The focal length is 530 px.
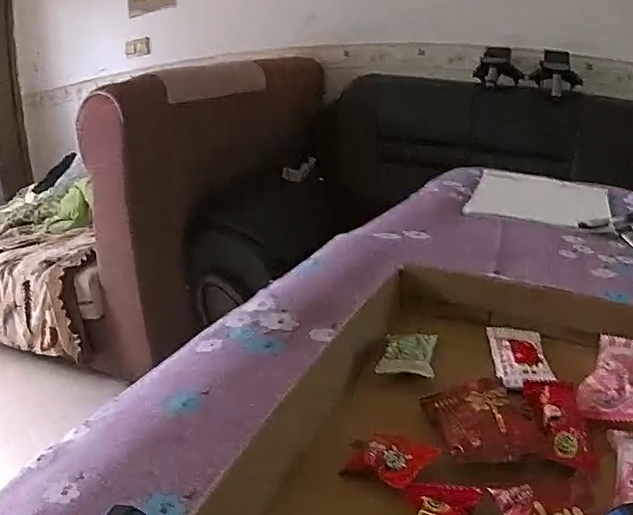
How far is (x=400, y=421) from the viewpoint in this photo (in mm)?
279

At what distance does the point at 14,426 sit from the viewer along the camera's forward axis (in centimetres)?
141.5

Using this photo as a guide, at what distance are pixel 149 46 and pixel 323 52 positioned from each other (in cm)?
95.5

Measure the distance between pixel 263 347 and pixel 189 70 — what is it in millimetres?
1274

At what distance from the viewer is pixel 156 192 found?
135.6 centimetres

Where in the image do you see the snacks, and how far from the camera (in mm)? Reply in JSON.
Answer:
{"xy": [488, 425], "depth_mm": 240}

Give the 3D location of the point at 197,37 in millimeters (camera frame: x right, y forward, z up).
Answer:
(-556, 2243, 1017)

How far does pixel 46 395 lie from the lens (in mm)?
1554

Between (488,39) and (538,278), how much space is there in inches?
59.85

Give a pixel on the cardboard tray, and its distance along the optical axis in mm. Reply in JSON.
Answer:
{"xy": [264, 468], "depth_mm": 229}

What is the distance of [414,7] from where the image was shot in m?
1.772

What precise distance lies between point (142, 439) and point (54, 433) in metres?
1.367

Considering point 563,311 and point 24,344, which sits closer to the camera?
point 563,311

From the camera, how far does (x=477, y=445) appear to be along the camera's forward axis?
9.08 inches

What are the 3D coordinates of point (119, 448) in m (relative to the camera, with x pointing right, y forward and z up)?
(-0.110, 0.262, -0.099)

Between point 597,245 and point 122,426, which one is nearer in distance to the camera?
point 122,426

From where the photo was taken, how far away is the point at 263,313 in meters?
0.390

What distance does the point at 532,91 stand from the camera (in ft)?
5.035

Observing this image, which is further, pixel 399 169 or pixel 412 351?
pixel 399 169
